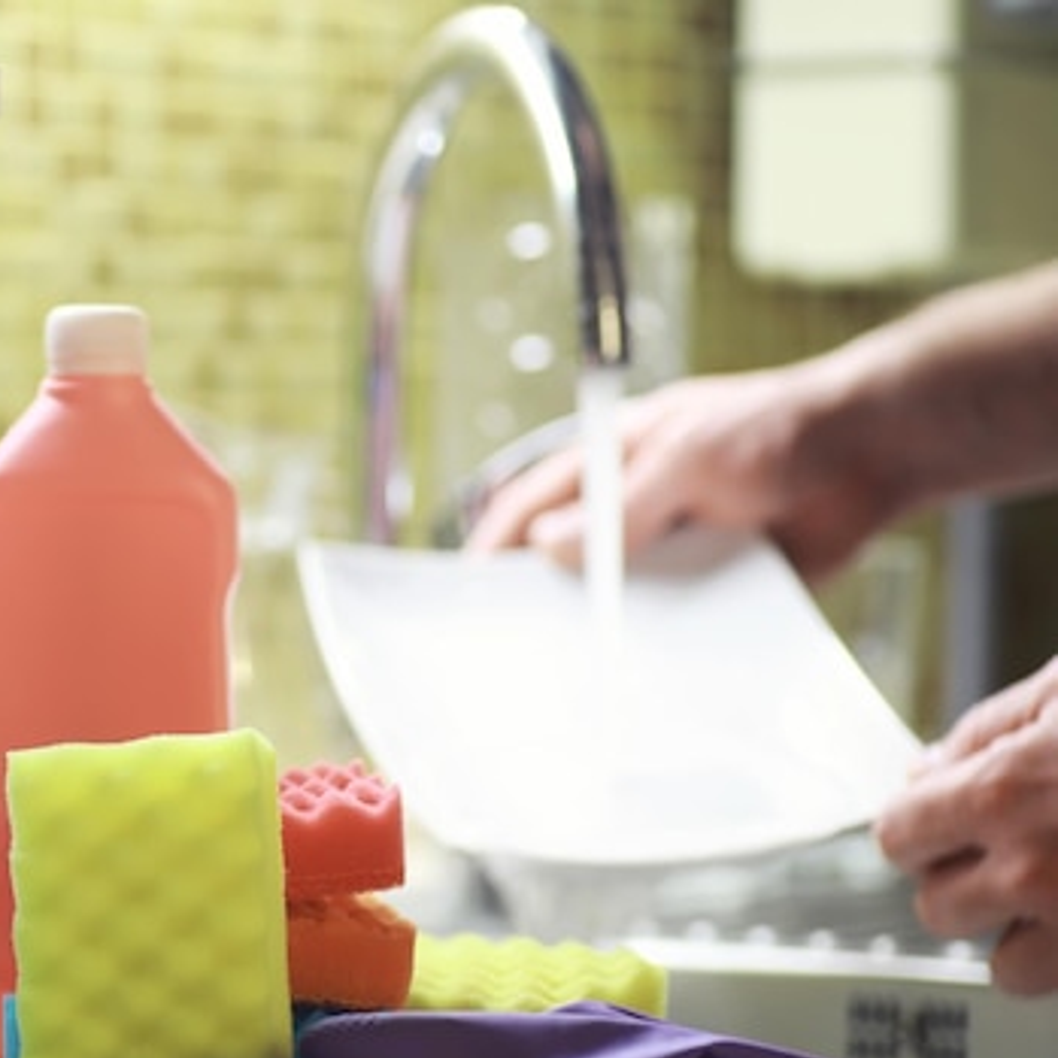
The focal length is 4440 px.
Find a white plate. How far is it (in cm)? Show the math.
Pixel: (592, 716)
Endpoints: (319, 644), (914, 753)
Apparent size = √((914 - 319)² + (753 - 644)²) = 605 px
Physical size ≈ 20.9 cm
Distance from the camera = focal length · physical size / apparent size = 4440 · 20.9 / 605 = 153.4 cm
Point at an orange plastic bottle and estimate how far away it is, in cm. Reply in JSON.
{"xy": [89, 586], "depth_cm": 123.6}
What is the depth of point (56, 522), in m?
1.24
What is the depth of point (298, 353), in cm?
190.9
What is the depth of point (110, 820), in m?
1.13
